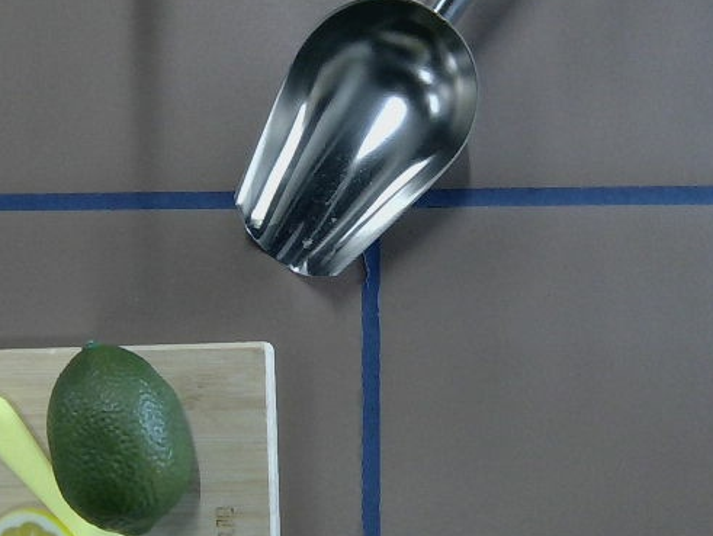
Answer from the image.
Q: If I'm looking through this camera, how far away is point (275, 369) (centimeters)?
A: ~37.1 cm.
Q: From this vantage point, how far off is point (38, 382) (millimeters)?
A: ~359 mm.
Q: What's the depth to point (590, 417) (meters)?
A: ~0.368 m.
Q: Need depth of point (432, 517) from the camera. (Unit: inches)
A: ~14.4 in.
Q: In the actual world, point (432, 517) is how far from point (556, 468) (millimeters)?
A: ~72 mm.
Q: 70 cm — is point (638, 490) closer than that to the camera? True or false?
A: True.
